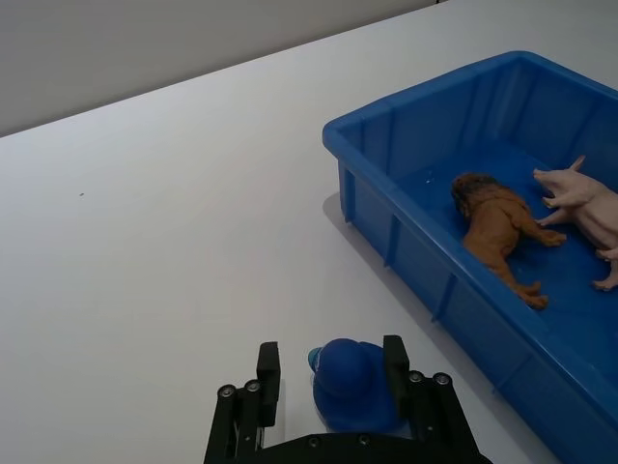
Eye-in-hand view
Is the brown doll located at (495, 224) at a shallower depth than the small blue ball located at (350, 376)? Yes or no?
No
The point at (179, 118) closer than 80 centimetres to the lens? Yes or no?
Yes
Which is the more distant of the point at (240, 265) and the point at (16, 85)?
point at (16, 85)
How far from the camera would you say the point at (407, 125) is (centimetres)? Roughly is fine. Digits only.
25
